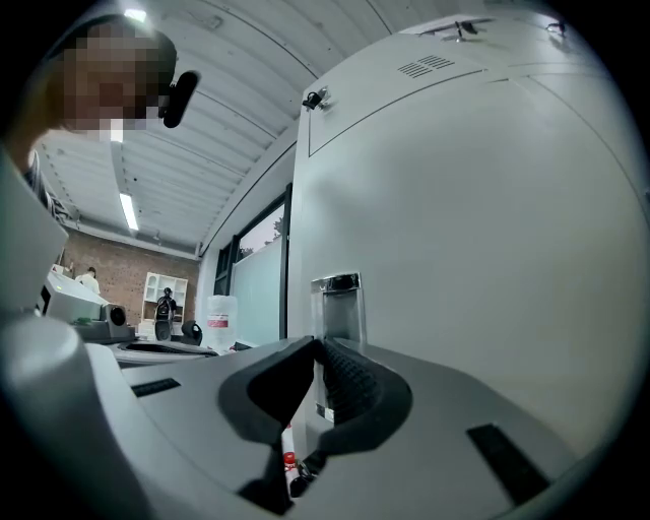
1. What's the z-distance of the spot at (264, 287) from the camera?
1651 millimetres
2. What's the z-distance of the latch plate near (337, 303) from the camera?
112 millimetres
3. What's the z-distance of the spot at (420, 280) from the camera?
92 millimetres
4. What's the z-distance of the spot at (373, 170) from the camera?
123 millimetres
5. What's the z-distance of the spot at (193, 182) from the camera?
1663 millimetres
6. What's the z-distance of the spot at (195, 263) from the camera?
3355 millimetres
